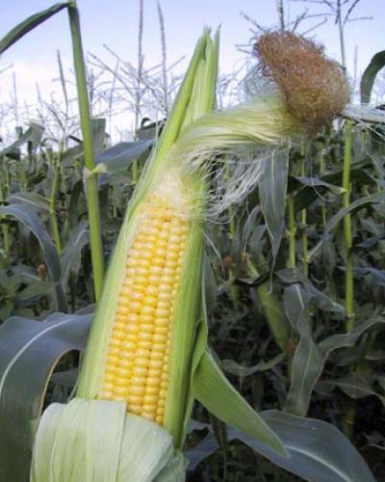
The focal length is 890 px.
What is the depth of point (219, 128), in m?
0.565
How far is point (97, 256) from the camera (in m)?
0.705
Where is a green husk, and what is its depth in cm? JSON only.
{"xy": [143, 189], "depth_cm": 60.0}
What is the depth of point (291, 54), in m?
0.556
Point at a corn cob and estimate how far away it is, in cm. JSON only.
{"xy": [146, 311], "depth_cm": 58.0}
